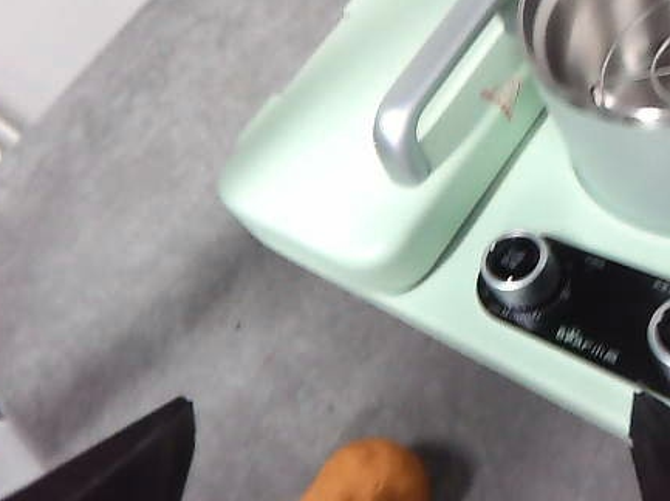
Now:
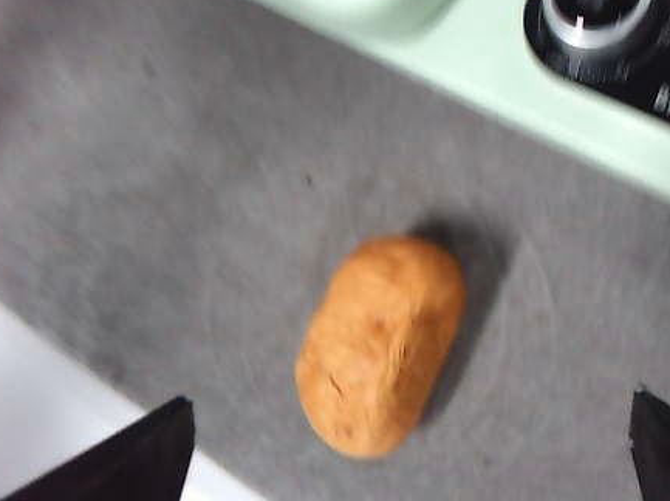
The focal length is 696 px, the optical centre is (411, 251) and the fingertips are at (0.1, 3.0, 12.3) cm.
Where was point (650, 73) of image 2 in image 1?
[555, 317]
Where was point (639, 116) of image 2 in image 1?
[546, 344]
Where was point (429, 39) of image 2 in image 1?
[414, 293]
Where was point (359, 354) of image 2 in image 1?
out of view
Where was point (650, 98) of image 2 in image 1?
[553, 332]
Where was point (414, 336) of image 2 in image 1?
out of view
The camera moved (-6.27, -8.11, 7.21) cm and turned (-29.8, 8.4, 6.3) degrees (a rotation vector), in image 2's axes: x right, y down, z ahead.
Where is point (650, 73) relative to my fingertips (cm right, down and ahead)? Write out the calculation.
In image 1: (555, 317)
Lens distortion: small
Corrected for the turn = (555, 317) rotated by (29.8, -8.4, -6.3) degrees = (443, -74)
Parallax in x = 443 - 650 = -207 px
Pixels from centre = 443 - 411 = 32 px
Depth = (focal length * move right - pixels from centre * move ahead) / parallax = (696 * (-6.27) - 32 * 7.21) / (-207) = (-4363.92 - 230.72) / (-207) = -4594.64 / (-207) = 22.2 cm
Right of the camera = (x - centre x) * depth / focal length = (650 - 411) * 22.2 / 696 = 7.6 cm
Down from the camera = (y - centre y) * depth / focal length = (73 - 251) * 22.2 / 696 = -5.7 cm
From the fingertips = (right, down, depth) - fingertips = (7.6, -5.7, 22.2) - (0.1, 3.0, 12.3) = (7.5, -8.7, 9.9) cm
Between the fingers? no
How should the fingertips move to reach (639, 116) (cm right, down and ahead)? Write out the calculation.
In image 1: (546, 344)
Lens distortion: small
Corrected for the turn = (546, 344) rotated by (29.8, -8.4, -6.3) degrees = (435, -42)
Parallax in x = 435 - 639 = -204 px
Pixels from centre = 435 - 411 = 24 px
Depth = (focal length * move right - pixels from centre * move ahead) / parallax = (696 * (-6.27) - 24 * 7.21) / (-204) = (-4363.92 - 173.04) / (-204) = -4536.96 / (-204) = 22.2 cm
Right of the camera = (x - centre x) * depth / focal length = (639 - 411) * 22.2 / 696 = 7.3 cm
Down from the camera = (y - centre y) * depth / focal length = (116 - 251) * 22.2 / 696 = -4.3 cm
From the fingertips = (right, down, depth) - fingertips = (7.3, -4.3, 22.2) - (0.1, 3.0, 12.3) = (7.2, -7.3, 9.9) cm
Between the fingers? no
